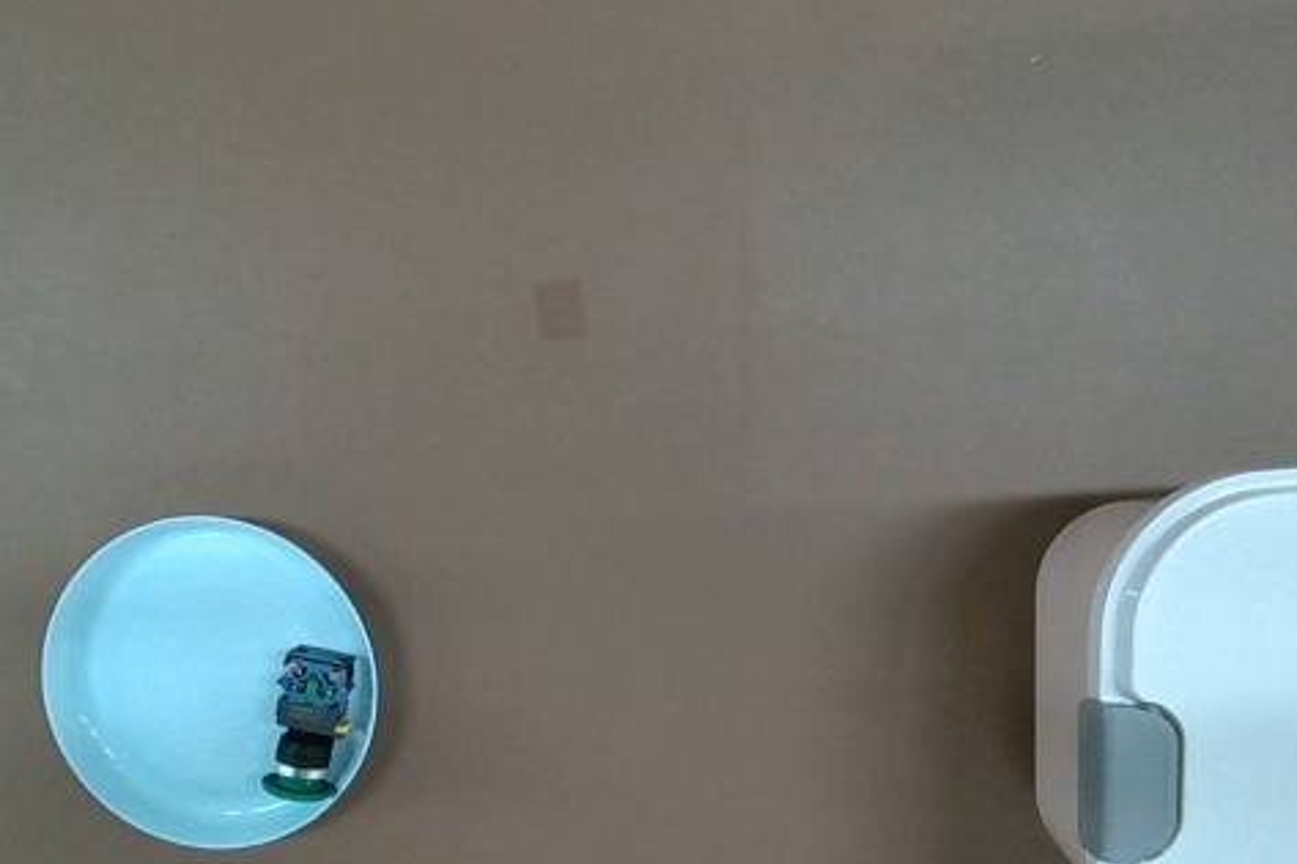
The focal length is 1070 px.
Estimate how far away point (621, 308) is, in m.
0.55
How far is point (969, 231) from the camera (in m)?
0.54
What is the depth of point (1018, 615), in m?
0.56
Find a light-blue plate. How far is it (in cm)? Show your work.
Pixel: (174, 626)
Endpoints: (96, 796), (323, 569)
Size in pixels = sqrt((323 - 96)**2 + (796 - 569)**2) = 321 px
Real size ~ 18.2 cm
Depth = focal length * real size / size in pixels = 1070 * 18.2 / 321 = 60.7 cm
